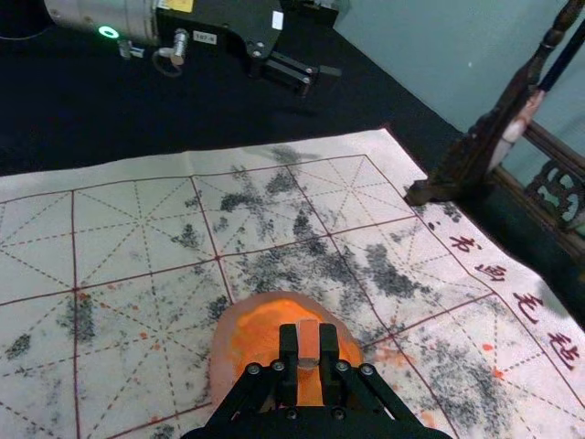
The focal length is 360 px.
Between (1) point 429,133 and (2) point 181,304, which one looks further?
(1) point 429,133

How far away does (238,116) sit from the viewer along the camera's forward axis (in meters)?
0.421

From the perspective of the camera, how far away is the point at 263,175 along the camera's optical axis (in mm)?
355

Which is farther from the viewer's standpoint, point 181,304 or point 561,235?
point 561,235

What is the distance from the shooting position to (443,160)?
33.0 centimetres

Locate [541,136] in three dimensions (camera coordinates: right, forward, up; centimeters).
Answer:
(19.4, 27.6, 6.4)

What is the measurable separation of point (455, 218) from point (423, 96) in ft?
0.811

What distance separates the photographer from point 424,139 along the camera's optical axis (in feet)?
1.464

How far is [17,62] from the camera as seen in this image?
0.422 meters

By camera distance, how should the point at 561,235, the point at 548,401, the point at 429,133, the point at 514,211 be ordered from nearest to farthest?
the point at 548,401
the point at 561,235
the point at 514,211
the point at 429,133

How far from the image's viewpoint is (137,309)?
0.239 m

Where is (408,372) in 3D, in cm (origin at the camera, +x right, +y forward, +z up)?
(7.7, 23.2, -9.9)

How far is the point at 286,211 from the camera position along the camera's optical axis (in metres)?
0.325

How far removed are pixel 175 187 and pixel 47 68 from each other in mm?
262

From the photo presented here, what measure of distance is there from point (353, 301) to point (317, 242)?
6.0cm

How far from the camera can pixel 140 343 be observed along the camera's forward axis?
0.224m

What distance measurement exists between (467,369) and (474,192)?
0.197 metres

